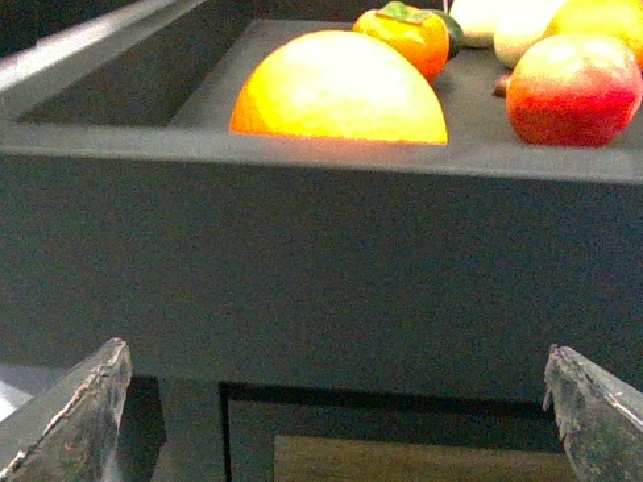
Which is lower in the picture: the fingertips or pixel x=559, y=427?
pixel x=559, y=427
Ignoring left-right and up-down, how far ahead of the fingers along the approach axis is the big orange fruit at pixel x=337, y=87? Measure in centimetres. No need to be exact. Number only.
13
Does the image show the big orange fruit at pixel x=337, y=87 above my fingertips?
yes
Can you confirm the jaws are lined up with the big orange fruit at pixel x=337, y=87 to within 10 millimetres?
no
